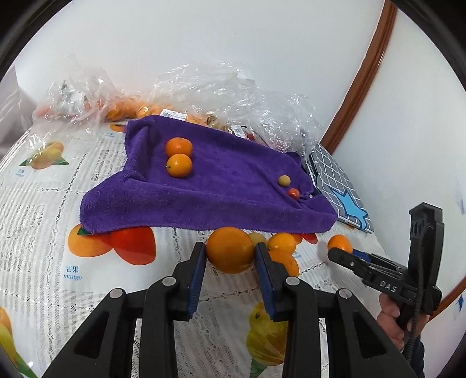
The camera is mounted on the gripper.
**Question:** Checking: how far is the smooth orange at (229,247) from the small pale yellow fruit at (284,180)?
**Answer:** Estimated: 9.9 in.

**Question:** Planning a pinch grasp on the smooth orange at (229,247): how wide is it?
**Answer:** I'd say 1.3 in.

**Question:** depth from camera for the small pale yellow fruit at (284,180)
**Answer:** Somewhere near 13.0 in.

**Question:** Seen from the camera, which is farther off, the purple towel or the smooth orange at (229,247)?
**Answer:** Farther: the purple towel

